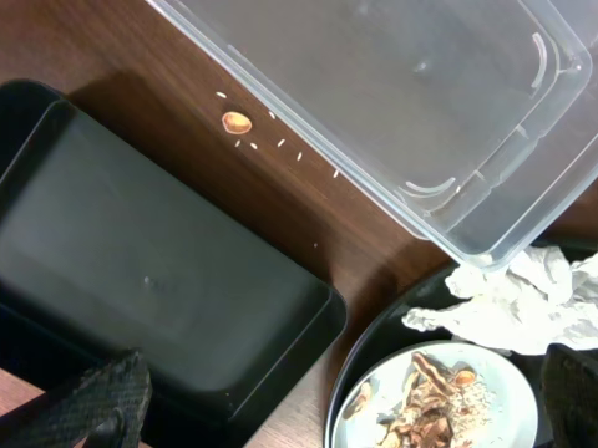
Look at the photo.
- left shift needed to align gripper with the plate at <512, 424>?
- Nope
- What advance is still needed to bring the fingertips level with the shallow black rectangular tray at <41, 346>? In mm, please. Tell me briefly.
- Around 167 millimetres to go.
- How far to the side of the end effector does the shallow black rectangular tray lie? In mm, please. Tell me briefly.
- Close to 240 millimetres to the left.
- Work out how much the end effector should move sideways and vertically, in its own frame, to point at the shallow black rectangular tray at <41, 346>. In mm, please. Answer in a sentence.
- The gripper should go 240 millimetres to the left and 151 millimetres down.
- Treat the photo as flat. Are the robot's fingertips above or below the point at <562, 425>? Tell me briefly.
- In the photo, the robot's fingertips are above the point at <562, 425>.
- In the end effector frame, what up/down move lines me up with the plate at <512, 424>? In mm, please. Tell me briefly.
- Estimate: 255 millimetres down.
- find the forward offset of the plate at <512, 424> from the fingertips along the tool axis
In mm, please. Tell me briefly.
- 179 millimetres or so.
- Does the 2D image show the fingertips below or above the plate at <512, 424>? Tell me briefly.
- The fingertips appear above the plate at <512, 424> in the 2D image.
